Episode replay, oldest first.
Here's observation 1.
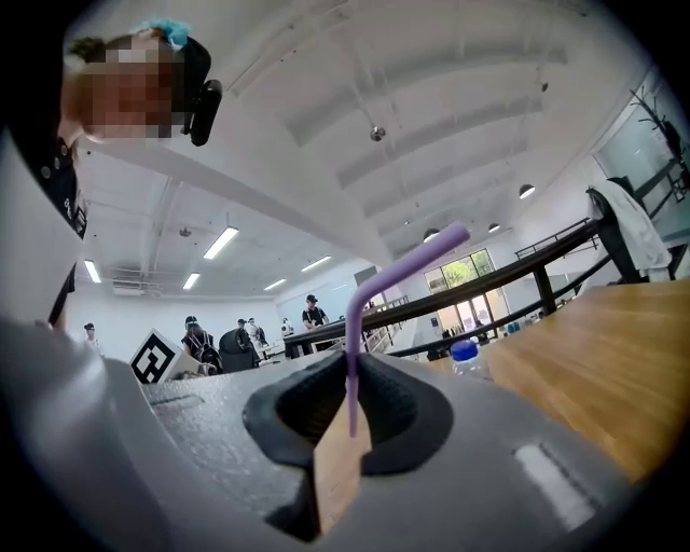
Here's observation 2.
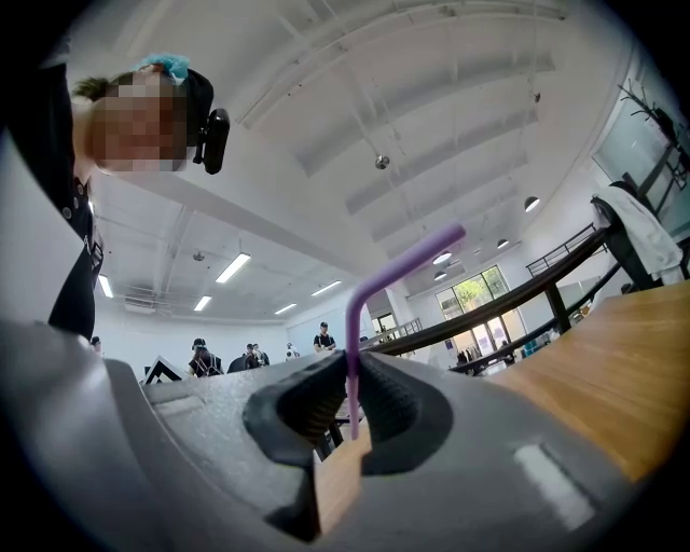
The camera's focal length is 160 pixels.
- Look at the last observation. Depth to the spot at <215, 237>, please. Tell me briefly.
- The spot at <215, 237> sits about 2.83 metres away.
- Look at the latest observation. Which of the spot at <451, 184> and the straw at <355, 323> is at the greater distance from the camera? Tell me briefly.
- The spot at <451, 184>, by depth.
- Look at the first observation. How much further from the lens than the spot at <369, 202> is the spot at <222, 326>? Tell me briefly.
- My estimate is 0.67 metres.
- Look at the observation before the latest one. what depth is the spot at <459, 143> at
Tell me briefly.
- The spot at <459, 143> sits about 2.74 metres away.
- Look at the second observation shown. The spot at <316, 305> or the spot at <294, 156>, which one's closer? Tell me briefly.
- I'd say the spot at <294, 156>.
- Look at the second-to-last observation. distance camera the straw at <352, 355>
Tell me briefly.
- I'd estimate 0.10 metres.
